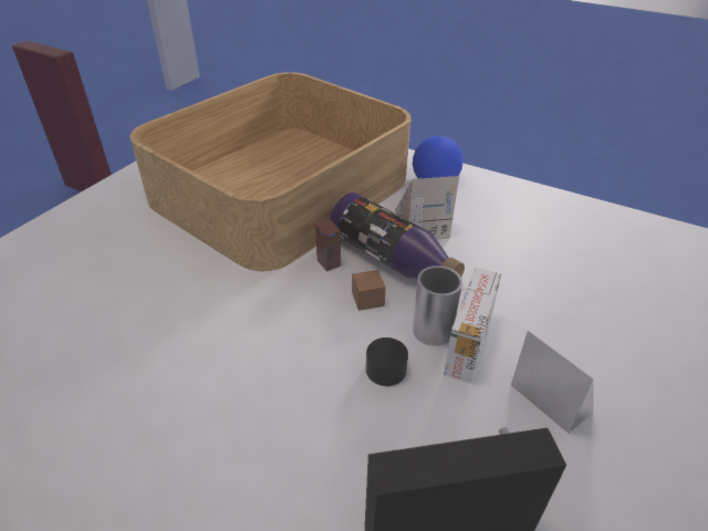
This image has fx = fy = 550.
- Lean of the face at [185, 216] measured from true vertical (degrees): 0 deg
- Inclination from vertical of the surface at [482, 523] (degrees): 0 deg
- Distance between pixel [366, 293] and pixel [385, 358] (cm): 8.5 cm
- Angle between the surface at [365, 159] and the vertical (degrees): 0 deg
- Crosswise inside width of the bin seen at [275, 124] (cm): 23.3 cm
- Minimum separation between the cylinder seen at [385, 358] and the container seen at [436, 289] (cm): 3.0 cm
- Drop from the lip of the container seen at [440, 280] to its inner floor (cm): 6.3 cm
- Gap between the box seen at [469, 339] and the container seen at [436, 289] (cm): 0.4 cm
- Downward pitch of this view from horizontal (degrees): 40 deg
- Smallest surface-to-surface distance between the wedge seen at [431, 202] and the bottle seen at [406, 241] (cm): 1.0 cm
